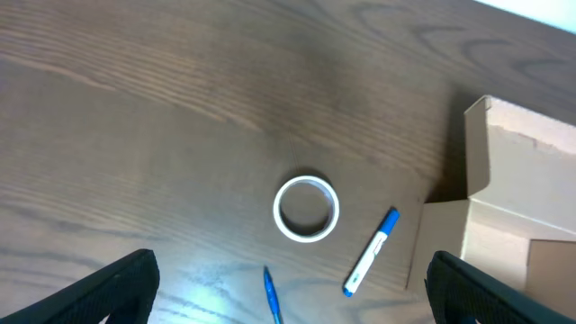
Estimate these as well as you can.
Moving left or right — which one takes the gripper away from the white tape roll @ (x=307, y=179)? left
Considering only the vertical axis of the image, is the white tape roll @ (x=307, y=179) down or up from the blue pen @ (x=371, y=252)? up
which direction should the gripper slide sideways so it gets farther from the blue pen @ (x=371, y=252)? left
